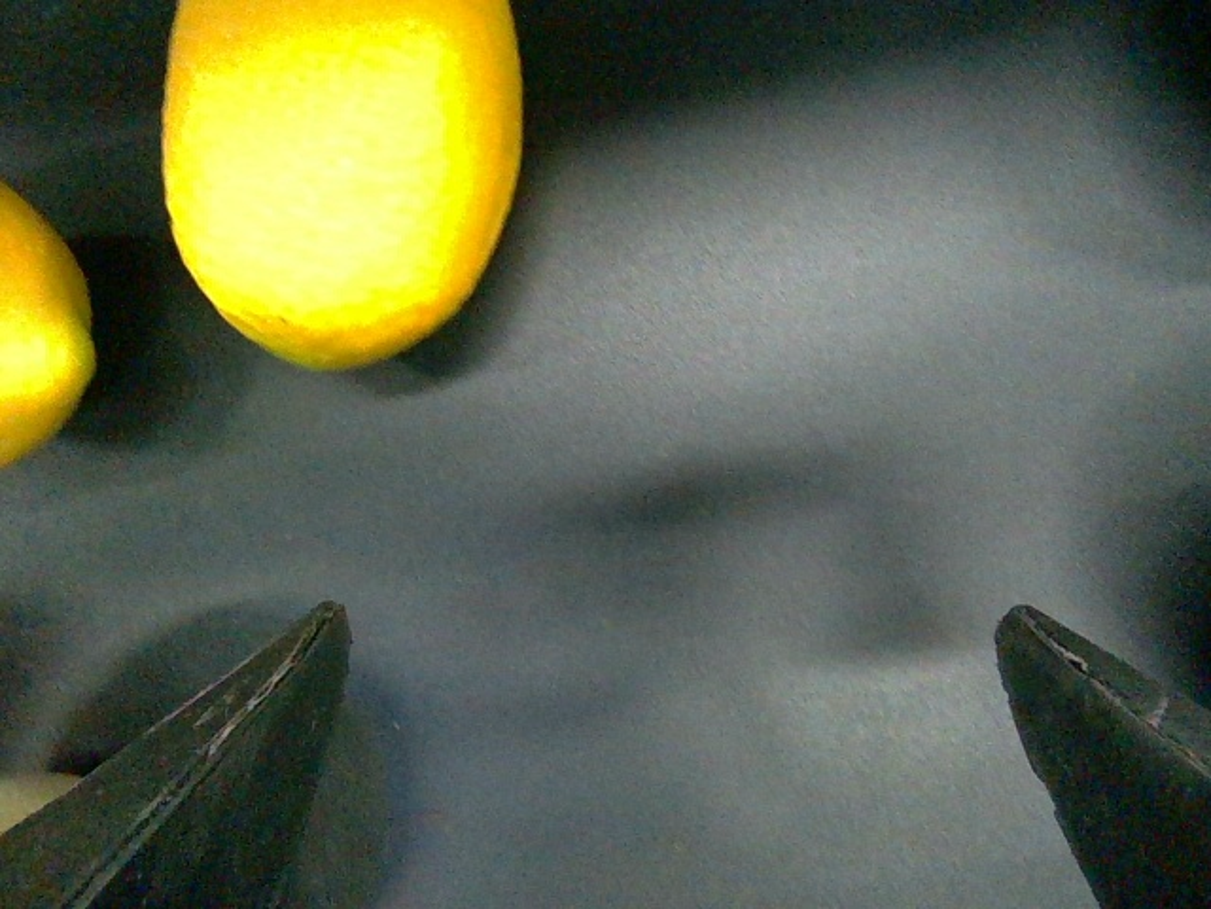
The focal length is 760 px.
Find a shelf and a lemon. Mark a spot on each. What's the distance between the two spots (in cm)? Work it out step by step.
Shelf: pixel (795, 379), depth ~ 15.9 cm
Lemon: pixel (343, 171), depth ~ 12.2 cm
Difference in the image plane ~ 8.8 cm
Depth difference = 15.9 - 12.2 = 3.7 cm
Straight-line distance = sqrt(difference in the image plane**2 + depth difference**2) = sqrt(8.8**2 + 3.7**2) = 9.5 cm
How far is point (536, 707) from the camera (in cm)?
16.6
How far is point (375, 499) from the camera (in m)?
0.170
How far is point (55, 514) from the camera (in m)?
0.177
